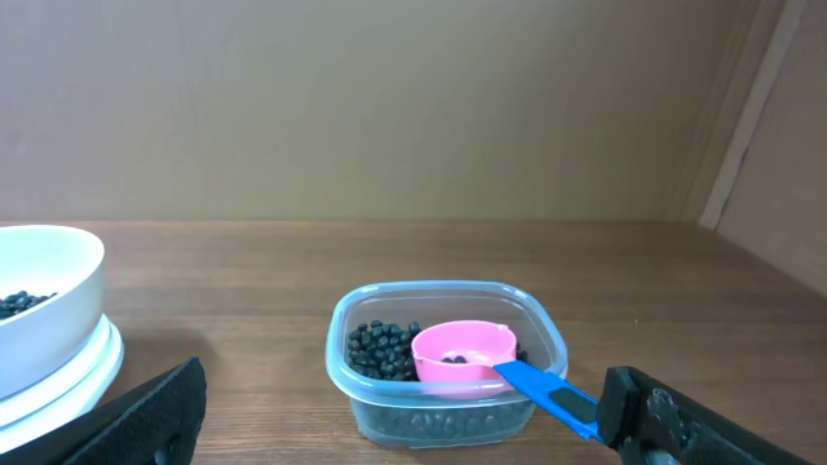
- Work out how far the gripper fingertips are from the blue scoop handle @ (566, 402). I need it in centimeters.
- 15.3 centimeters
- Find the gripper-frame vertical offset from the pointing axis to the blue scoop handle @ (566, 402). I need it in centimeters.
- down 9.7 centimeters
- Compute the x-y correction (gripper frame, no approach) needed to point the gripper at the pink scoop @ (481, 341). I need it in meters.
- right 0.055 meters / down 0.141 meters
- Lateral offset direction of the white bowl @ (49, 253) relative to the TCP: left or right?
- left
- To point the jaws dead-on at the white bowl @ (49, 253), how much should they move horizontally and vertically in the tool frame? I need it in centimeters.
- left 30.3 centimeters / down 9.0 centimeters
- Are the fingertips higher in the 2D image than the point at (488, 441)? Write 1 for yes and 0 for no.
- 1
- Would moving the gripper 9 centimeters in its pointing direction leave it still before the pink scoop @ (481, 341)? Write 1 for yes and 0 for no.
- 1
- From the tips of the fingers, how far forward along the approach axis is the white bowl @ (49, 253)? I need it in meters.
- 0.235 meters
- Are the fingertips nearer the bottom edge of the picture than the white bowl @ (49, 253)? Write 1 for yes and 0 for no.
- 1
